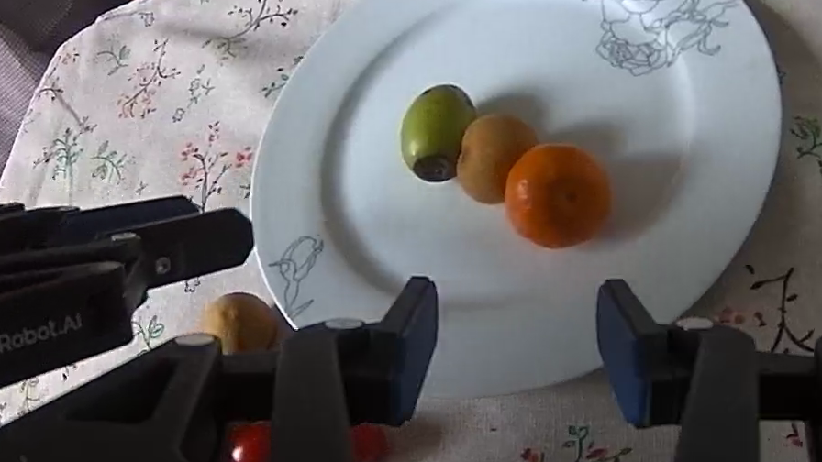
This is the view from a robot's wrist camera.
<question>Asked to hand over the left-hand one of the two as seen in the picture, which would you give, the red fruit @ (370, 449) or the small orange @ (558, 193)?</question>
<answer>the red fruit</answer>
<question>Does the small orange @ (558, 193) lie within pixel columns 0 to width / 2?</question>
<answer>no</answer>
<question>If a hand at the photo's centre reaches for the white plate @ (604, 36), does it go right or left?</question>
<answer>right</answer>
